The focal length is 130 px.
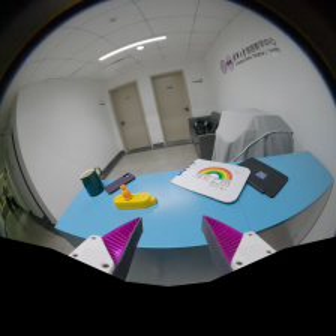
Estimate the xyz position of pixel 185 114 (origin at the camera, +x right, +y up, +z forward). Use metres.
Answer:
(0.473, 1.476, 3.441)

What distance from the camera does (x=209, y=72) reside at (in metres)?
2.531

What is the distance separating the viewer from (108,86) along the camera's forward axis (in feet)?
9.899

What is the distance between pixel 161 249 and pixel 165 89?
3.686 meters

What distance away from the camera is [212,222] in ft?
0.421

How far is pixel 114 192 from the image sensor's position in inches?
22.57

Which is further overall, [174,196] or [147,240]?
[174,196]

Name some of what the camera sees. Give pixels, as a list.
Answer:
- ceiling strip light (132, 45)

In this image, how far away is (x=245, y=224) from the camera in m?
0.299

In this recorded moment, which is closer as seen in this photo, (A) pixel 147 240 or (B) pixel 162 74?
(A) pixel 147 240

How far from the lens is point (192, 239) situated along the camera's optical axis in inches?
12.10

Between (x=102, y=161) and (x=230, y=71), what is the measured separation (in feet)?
10.917

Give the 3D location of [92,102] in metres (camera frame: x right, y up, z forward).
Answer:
(-1.903, 1.625, 2.574)

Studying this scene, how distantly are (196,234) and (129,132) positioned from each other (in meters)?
3.875

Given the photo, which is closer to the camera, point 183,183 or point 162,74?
point 183,183

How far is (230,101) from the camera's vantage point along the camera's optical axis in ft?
6.575

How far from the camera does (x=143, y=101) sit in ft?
10.645

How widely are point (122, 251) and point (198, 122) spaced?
2905mm
